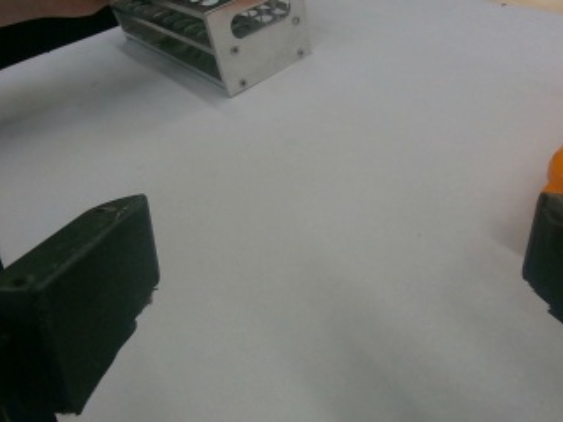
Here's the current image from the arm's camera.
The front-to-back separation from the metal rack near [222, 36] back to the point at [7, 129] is 0.066 m.
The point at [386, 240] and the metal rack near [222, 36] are 0.221 m apart.
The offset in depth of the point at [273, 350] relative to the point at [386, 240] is -0.031 m.
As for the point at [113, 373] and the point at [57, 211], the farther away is the point at [57, 211].
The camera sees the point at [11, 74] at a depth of 0.478 m.
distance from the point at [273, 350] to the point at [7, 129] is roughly 0.359 m
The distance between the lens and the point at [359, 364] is 0.165 m.
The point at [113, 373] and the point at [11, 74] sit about 0.447 m from each other.
